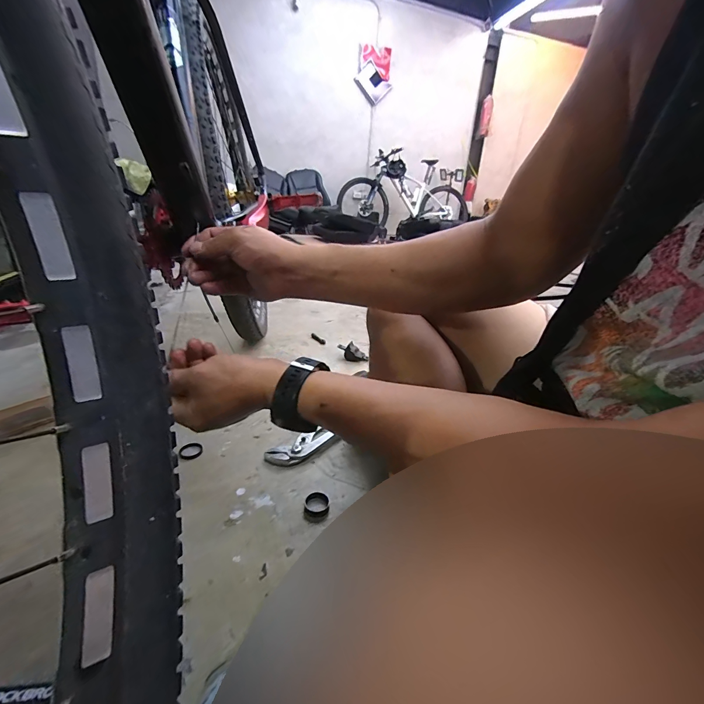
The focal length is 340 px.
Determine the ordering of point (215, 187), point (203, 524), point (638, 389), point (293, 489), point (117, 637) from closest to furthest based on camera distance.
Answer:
point (117, 637), point (638, 389), point (203, 524), point (293, 489), point (215, 187)

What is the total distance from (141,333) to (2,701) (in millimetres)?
280

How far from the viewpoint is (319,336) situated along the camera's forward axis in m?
1.005

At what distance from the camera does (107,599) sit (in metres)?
0.165

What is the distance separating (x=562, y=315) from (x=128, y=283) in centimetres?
33.8

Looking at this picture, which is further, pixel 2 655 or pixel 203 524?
pixel 203 524

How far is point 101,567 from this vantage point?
0.167 meters

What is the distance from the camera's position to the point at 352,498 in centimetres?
45.6

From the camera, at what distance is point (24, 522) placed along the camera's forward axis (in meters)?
0.401

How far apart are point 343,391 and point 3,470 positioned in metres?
0.513

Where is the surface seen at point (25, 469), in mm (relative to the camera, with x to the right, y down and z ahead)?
(-444, 160, 469)

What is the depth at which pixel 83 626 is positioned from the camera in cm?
15.6

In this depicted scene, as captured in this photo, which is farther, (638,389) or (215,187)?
(215,187)

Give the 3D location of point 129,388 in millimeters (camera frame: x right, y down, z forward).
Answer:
(-125, 20, 193)

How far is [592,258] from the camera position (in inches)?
9.93

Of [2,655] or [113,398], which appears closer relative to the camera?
[113,398]

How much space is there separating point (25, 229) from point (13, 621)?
1.216ft

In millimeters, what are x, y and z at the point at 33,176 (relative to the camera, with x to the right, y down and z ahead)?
(-138, -76, 149)

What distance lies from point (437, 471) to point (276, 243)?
0.994 ft

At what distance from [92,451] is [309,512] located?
31.2 centimetres

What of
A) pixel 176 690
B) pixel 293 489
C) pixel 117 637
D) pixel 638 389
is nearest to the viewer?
pixel 117 637

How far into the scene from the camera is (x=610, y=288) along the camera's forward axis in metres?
0.257

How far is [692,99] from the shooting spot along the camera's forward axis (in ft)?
0.588
